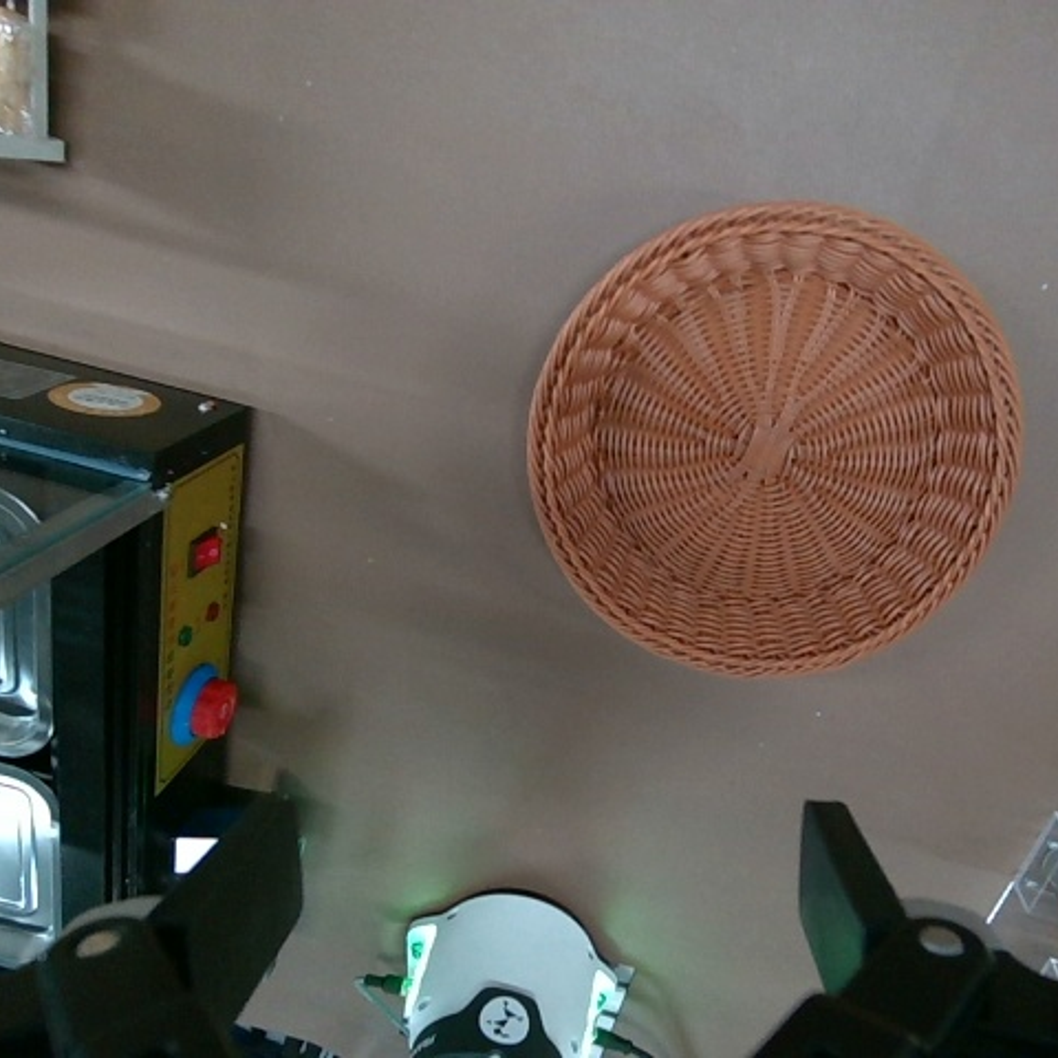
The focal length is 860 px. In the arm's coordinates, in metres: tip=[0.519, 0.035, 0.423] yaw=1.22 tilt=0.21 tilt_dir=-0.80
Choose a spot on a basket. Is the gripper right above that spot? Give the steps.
Basket: at (774, 437)
Going straight down, the gripper lands at: (655, 400)
Error right in the image ≈ 0.077 m
Error up in the image ≈ -0.024 m
Image right, in the arm's axes = (cos(yaw), sin(yaw)) = (cos(1.22), sin(1.22)) = (0.344, 0.939)
Image up, in the arm's axes = (-sin(yaw), cos(yaw)) = (-0.939, 0.344)
Move = error right × image right + error up × image up = 0.077 × (0.344, 0.939) + (-0.024) × (-0.939, 0.344) = (0.049, 0.064) m
Goal = tip + move = (0.519, 0.035) + (0.049, 0.064) = (0.568, 0.099) m
Distance to move = √(0.049² + 0.064²) = 0.081 m
Lined up (within 0.02 m)? 0.081 ≥ 0.02, so no
